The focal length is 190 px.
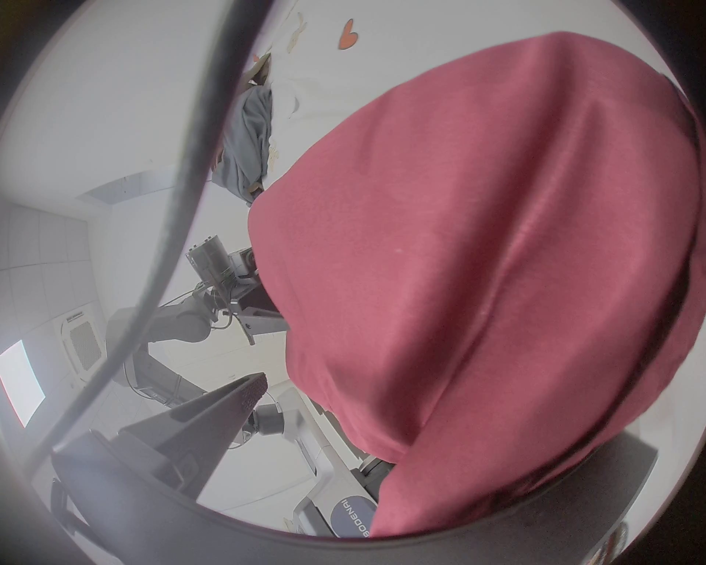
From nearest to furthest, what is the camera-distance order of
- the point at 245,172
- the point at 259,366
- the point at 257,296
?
the point at 257,296 < the point at 245,172 < the point at 259,366

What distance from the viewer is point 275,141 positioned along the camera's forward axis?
32.8 centimetres

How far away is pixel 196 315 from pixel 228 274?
7.9 cm

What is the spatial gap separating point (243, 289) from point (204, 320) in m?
0.10

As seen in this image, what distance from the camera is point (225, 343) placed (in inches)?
89.62

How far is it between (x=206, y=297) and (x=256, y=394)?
0.797ft

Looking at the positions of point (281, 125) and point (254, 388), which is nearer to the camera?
point (254, 388)

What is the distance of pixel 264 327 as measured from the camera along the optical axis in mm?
177

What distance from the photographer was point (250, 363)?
2503 mm

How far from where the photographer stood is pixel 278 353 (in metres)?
2.69

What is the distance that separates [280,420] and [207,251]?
0.43 metres

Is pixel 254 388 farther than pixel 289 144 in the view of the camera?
No

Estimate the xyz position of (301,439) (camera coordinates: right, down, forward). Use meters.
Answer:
(-0.121, 0.368, 0.367)

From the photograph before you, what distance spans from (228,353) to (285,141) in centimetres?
288.7

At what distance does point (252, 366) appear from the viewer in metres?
2.52

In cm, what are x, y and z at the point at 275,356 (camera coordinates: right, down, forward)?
(-116.6, 110.6, 267.8)

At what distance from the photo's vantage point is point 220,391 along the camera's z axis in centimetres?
6.1

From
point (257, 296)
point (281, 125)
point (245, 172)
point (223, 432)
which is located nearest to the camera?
point (223, 432)

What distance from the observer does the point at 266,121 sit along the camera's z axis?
0.33 metres

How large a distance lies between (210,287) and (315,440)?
35.8cm

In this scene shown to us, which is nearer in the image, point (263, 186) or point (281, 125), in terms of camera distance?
point (281, 125)

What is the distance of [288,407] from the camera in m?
0.43

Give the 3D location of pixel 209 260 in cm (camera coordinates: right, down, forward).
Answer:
(-19.4, -3.0, 22.1)
